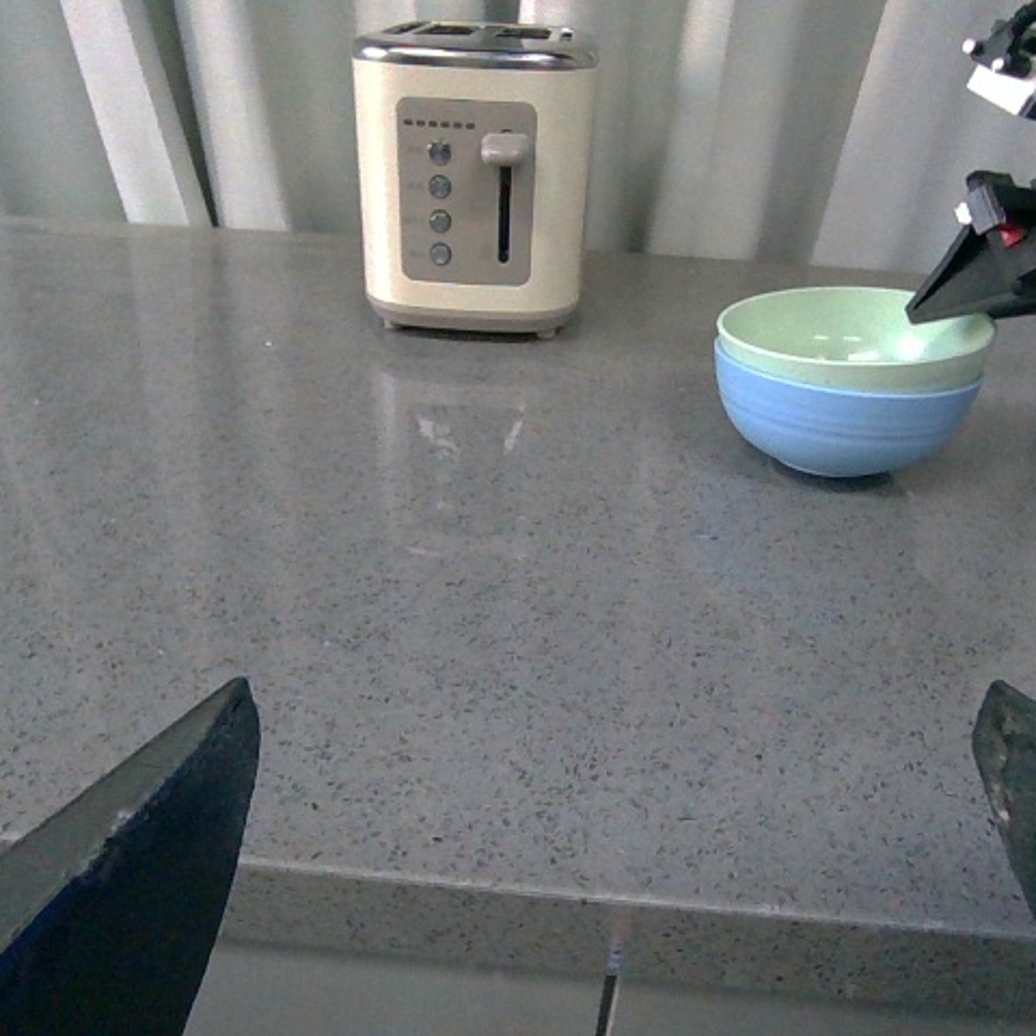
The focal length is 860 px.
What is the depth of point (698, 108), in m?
0.730
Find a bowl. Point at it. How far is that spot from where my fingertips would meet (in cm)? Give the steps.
Where the fingertips would meet: pixel (604, 712), depth ≈ 10.2 cm
Bowl: pixel (853, 339), depth ≈ 47.1 cm
Forward = object depth - fingertip depth = 47.1 - 10.2 = 36.9 cm
Right of the fingertips ≈ 16.9 cm
Down from the fingertips ≈ -12.6 cm
Distance = sqrt(forward^2 + right^2 + down^2) = sqrt(36.9^2 + 16.9^2 + (-12.6)^2) = 42.5 cm
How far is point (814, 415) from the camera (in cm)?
39.2
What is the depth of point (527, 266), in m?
0.551
